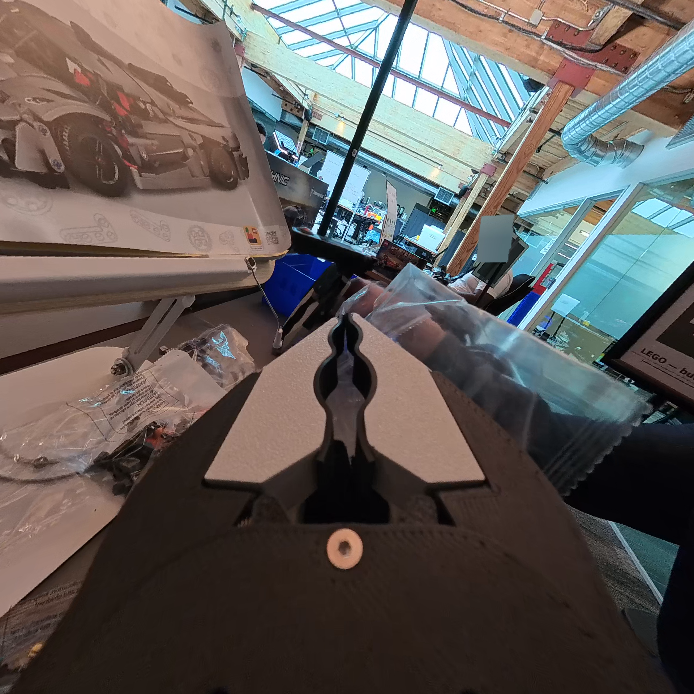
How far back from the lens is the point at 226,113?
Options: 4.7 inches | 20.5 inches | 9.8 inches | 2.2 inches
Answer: 9.8 inches
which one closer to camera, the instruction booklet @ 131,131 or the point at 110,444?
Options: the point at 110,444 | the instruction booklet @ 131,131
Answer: the instruction booklet @ 131,131
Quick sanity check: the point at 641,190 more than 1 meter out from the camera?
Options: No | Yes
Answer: Yes
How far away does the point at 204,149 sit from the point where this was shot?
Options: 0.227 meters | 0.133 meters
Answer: 0.227 meters
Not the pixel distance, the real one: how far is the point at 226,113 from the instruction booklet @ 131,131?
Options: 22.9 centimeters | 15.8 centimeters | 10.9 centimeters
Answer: 10.9 centimeters
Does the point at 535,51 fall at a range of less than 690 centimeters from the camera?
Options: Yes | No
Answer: Yes
